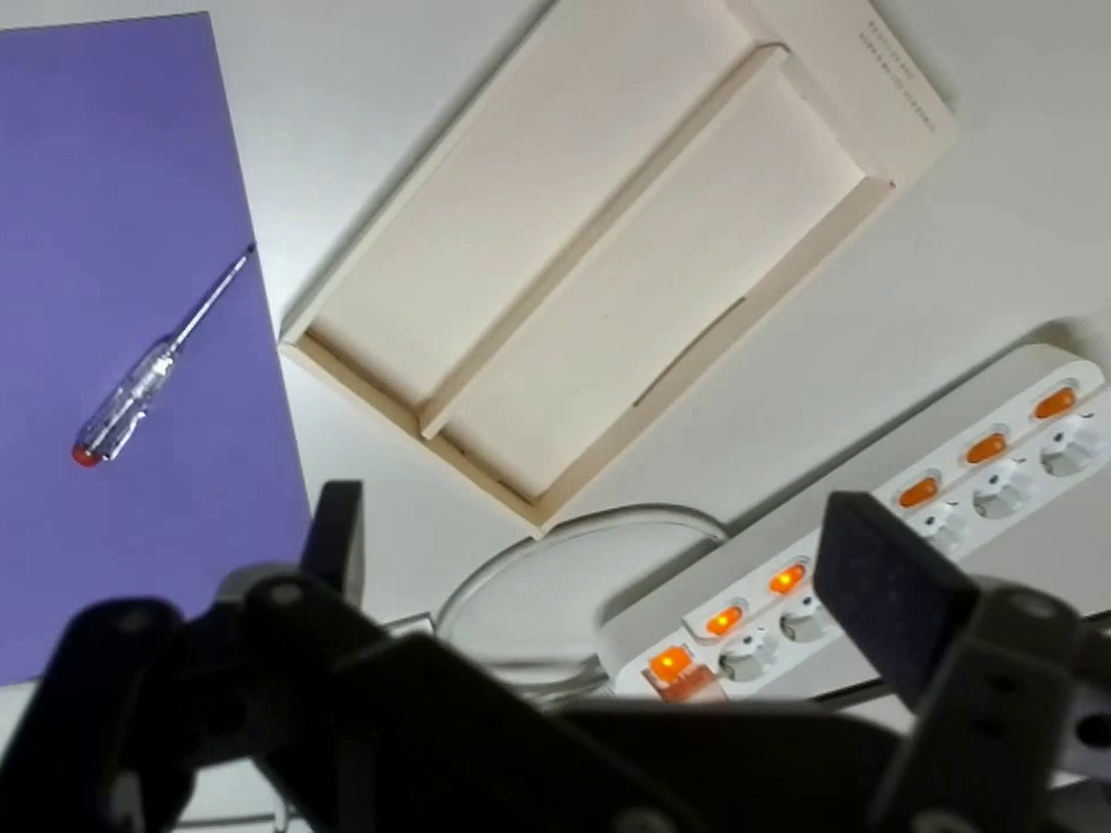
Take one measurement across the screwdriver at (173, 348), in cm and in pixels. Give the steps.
Physical size: about 14.5 cm
Edges: (81, 464), (255, 246)
Apparent size = sqrt((255 - 81)^2 + (464 - 246)^2) = 279 px
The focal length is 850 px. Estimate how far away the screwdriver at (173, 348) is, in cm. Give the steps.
Depth = focal length * physical size / apparent size = 850 * 14.5 / 279 = 44.2 cm
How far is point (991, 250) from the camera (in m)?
0.45
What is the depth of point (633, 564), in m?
0.51
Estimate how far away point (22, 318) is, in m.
0.41
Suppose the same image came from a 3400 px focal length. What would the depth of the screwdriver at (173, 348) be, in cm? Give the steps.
Depth = focal length * physical size / apparent size = 3400 * 14.5 / 279 = 176.7 cm
